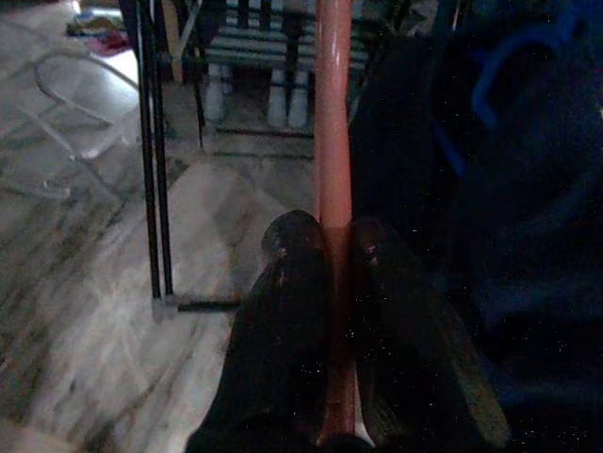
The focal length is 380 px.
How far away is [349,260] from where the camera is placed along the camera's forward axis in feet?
0.282

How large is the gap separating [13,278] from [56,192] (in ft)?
0.924

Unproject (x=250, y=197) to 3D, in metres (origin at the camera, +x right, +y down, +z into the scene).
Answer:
(-0.161, -0.076, 1.140)

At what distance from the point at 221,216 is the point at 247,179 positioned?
179 millimetres

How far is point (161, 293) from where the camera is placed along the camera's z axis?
0.801 m

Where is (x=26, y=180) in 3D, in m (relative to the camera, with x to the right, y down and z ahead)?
(-0.788, -0.120, 1.071)

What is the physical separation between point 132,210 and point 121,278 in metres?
0.228

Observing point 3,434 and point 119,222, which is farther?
point 119,222

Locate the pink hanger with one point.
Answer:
(332, 142)

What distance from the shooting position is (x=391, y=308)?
6.3cm

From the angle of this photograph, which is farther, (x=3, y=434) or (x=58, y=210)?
(x=58, y=210)

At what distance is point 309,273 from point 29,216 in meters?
1.173

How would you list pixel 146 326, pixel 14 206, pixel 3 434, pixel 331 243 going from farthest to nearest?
pixel 14 206 → pixel 146 326 → pixel 3 434 → pixel 331 243

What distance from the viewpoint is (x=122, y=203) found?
3.473 feet

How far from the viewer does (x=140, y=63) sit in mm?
628

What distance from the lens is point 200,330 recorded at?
2.726 feet

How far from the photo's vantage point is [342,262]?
86 millimetres

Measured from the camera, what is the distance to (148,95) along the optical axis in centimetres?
65.3
